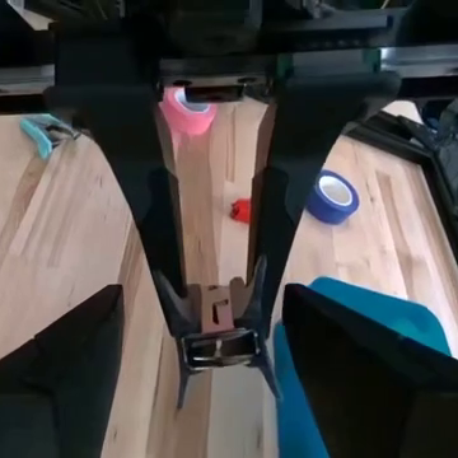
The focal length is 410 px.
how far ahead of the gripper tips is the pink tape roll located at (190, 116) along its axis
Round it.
38 centimetres

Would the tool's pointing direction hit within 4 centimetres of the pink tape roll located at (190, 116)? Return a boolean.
true

